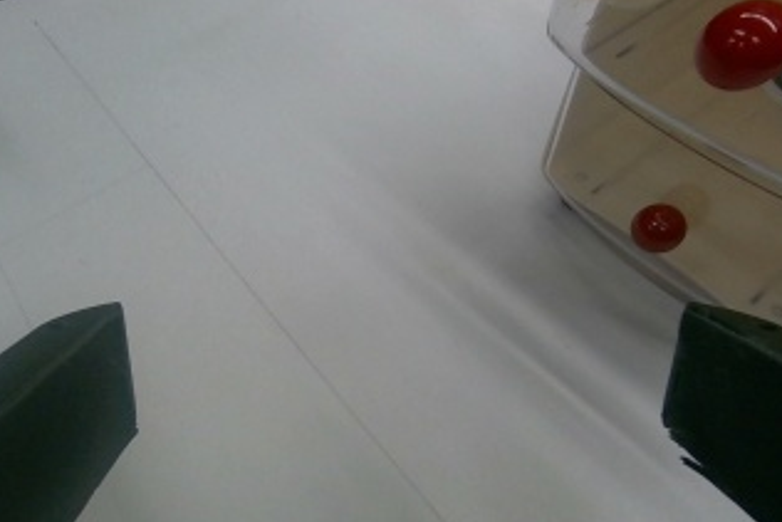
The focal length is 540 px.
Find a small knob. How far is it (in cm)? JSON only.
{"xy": [657, 228], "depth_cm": 18.6}
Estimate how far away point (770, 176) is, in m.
0.133
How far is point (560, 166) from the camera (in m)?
0.233
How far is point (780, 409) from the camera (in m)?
0.071
